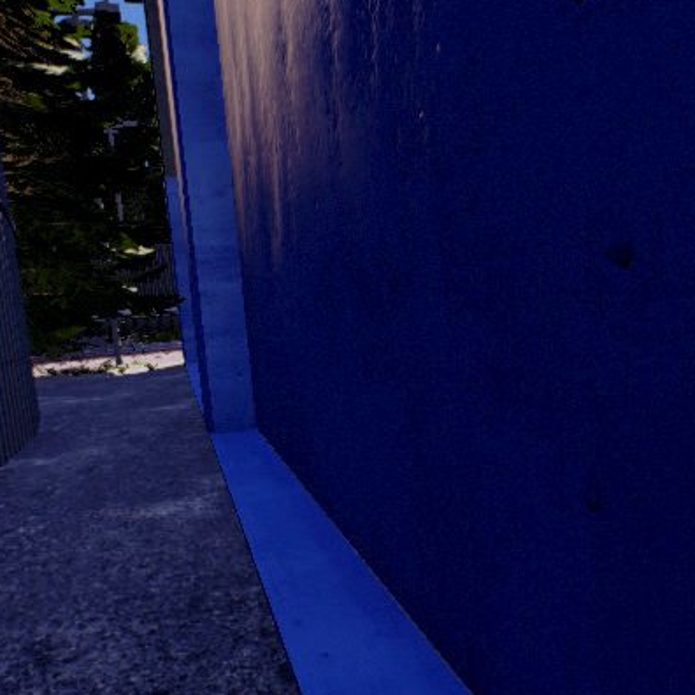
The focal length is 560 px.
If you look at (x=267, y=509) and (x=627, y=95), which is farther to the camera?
(x=267, y=509)

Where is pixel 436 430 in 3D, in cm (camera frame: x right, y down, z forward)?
(28, 27, 180)

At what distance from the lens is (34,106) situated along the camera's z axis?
11.3 meters

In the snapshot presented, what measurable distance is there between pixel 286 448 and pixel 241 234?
233 cm

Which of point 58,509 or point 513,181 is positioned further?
point 58,509

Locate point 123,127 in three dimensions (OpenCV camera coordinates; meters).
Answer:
(-9.86, -9.58, 24.65)

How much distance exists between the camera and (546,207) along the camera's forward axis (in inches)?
47.9

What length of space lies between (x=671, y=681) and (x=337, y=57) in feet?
7.63

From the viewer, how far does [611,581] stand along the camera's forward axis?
3.66 ft

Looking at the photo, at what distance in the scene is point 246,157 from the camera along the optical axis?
4.80 metres

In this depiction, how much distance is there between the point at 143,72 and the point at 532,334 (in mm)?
31119

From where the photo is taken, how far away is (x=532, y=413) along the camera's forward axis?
51.8 inches

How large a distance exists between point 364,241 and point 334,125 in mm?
594

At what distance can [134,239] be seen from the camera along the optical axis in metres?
14.5

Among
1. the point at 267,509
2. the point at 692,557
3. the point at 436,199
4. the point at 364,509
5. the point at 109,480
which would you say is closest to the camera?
the point at 692,557

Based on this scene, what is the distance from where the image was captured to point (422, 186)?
5.74 feet

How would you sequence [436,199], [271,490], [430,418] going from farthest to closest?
1. [271,490]
2. [430,418]
3. [436,199]

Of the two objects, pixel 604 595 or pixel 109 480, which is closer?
pixel 604 595

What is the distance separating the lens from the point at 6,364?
5863 mm

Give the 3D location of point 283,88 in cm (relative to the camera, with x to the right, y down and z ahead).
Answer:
(-38, -148, 331)

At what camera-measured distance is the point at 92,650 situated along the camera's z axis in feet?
7.01

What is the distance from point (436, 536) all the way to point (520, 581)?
48cm

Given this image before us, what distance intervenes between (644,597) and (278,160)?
3.23 metres
